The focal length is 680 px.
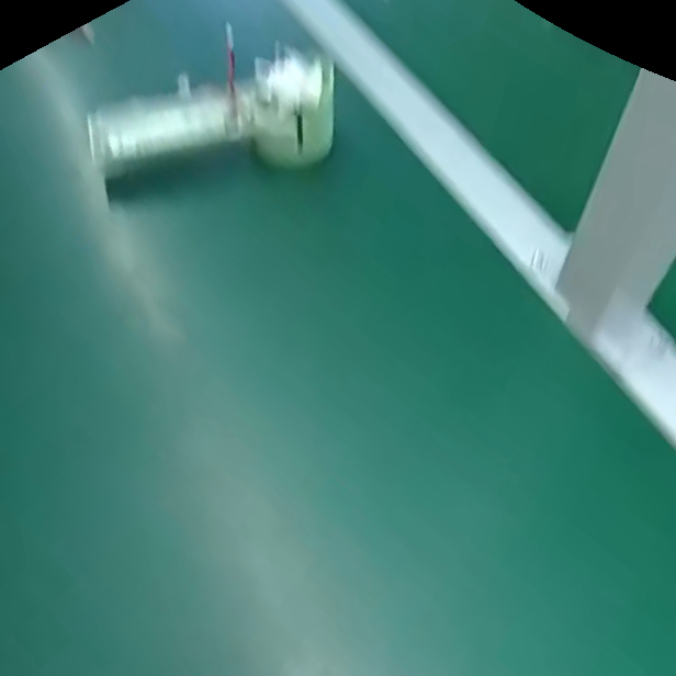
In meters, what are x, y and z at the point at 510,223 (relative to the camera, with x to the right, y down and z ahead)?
(0.123, -0.082, 0.482)

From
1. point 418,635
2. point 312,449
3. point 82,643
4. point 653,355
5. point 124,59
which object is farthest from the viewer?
point 418,635

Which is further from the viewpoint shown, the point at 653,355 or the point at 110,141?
the point at 110,141

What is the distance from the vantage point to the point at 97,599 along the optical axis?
0.551 meters

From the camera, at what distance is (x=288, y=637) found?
27.08 inches

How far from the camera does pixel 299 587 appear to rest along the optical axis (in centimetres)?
69.3

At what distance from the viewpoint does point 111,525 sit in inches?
20.35

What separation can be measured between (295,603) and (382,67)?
52.2 cm

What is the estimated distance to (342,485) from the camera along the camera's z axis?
700mm

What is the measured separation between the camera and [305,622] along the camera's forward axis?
697 millimetres

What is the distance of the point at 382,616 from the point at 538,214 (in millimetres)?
468

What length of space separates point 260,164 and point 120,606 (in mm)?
385

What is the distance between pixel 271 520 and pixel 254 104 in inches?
15.37

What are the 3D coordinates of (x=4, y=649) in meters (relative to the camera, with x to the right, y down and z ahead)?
(-0.246, 0.230, 0.501)

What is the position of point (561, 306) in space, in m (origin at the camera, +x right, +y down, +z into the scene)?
(0.138, -0.019, 0.418)

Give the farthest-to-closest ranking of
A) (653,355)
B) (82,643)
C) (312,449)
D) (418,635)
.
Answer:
(418,635) > (312,449) > (82,643) > (653,355)

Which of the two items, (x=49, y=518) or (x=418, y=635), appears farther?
(x=418, y=635)

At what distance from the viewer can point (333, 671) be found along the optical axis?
2.334 feet

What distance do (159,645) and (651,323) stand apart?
19.79 inches

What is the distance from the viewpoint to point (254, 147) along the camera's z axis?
49.0 centimetres

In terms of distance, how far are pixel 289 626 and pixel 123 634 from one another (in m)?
0.172

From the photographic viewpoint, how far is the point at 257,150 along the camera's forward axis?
490 millimetres

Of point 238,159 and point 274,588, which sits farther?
point 274,588
